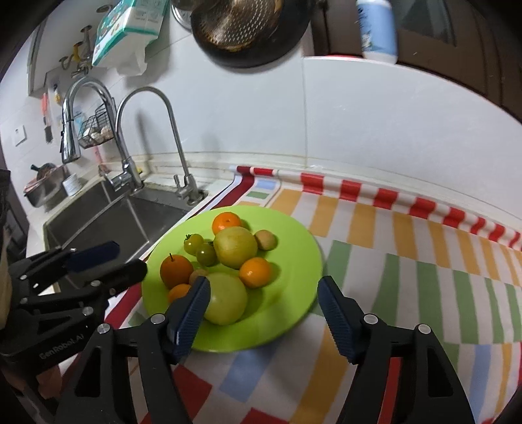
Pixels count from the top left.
Operator: If a horizontal line swept down the image from its top edge, which would it touch first, the orange near x=256, y=271 or the sink faucet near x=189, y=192?
[A] the orange [B] the sink faucet
Robot: [B]
Operator: If a flash went off at the camera, which object would its light reach last, the orange near x=256, y=271 or the sink faucet?
[A] the orange [B] the sink faucet
Robot: [B]
Operator: If this photo were converted to a disparity image with closer points shown lighter, which would be darker, the sink faucet or the orange near x=256, y=271?
[A] the orange [B] the sink faucet
Robot: [B]
Operator: In top-left-origin pixel coordinates, would checking whether the y of the sink faucet is below the y of the orange near x=256, y=271 numerically return true?
[A] no [B] yes
Robot: [B]
